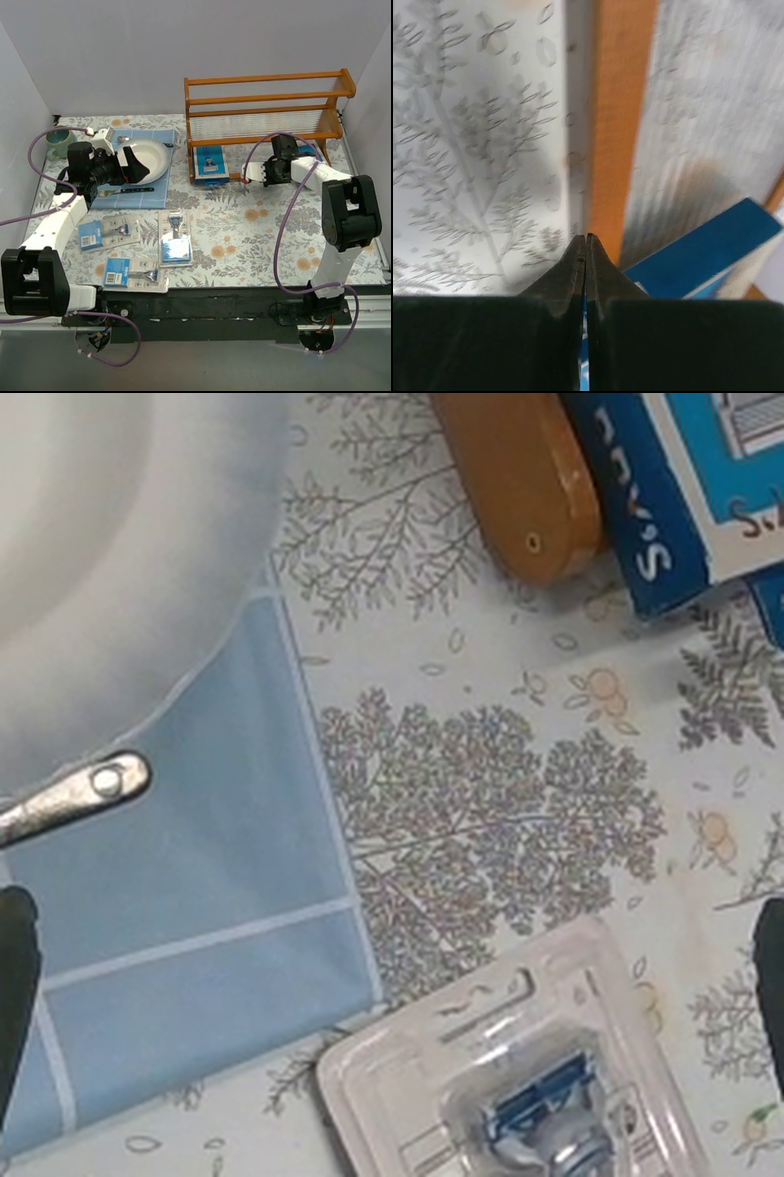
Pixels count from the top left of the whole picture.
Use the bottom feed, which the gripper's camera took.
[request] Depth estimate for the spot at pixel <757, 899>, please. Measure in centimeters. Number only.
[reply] 39.4
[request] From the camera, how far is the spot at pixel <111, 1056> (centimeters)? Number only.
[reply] 28.3
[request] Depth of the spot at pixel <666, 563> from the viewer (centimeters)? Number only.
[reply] 32.7
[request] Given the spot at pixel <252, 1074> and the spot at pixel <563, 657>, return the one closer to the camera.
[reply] spot at pixel <252, 1074>
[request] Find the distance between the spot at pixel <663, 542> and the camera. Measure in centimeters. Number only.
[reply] 32.6
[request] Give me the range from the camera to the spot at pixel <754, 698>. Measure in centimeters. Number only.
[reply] 40.7
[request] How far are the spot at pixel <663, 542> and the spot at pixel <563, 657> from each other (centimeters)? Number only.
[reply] 5.7
